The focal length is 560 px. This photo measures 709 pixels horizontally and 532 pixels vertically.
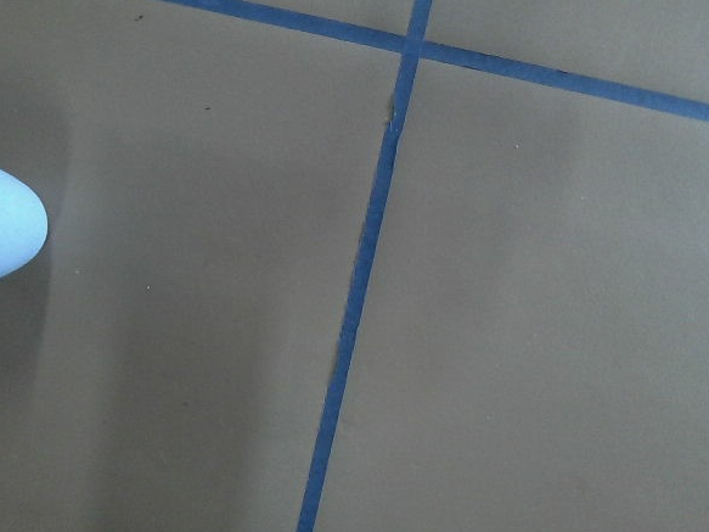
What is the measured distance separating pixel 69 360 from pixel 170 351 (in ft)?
0.201

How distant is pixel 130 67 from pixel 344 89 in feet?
0.412

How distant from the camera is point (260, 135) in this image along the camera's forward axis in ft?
1.080

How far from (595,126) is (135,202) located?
0.900 ft

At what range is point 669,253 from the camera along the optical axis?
1.103ft

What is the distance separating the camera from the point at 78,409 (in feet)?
1.110

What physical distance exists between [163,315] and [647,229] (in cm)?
29.3

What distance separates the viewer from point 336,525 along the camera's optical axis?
34.4cm

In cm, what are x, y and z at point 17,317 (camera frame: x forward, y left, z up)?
(33.5, 20.2, -3.1)

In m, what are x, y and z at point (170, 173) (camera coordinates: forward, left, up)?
(0.330, 0.108, 0.055)

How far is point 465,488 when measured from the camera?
0.344m

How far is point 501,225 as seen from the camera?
0.334 m

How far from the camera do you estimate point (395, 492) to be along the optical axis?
343mm

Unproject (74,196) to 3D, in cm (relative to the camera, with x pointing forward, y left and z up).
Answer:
(33.1, 16.5, 4.1)

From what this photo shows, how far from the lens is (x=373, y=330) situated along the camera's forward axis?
0.337 m

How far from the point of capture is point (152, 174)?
330 millimetres

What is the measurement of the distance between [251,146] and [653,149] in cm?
23.7

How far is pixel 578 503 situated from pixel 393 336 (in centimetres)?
15.3
